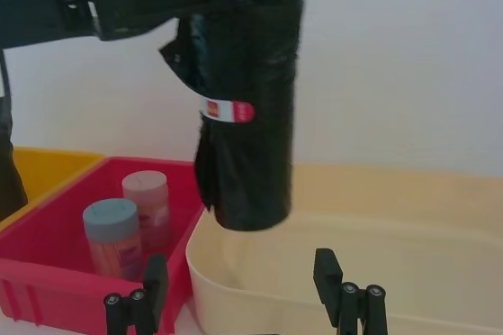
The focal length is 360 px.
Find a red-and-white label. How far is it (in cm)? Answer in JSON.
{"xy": [233, 112], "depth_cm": 17.0}
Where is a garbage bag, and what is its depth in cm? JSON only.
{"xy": [235, 55], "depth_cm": 15.3}
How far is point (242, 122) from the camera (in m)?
0.17
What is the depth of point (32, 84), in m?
0.57
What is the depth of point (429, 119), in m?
0.46
